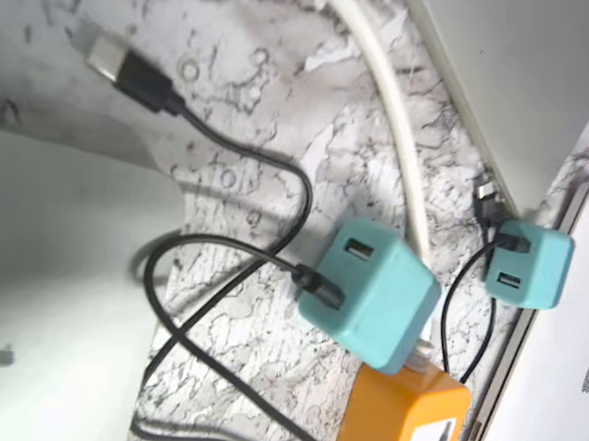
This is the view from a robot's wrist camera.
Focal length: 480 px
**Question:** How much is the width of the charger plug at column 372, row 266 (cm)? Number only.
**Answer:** 4.5

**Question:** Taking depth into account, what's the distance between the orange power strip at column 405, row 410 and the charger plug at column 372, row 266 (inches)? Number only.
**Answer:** 2.6

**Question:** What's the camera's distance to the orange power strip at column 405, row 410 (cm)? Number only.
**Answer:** 18.8

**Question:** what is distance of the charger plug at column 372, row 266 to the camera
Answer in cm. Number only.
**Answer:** 15.7

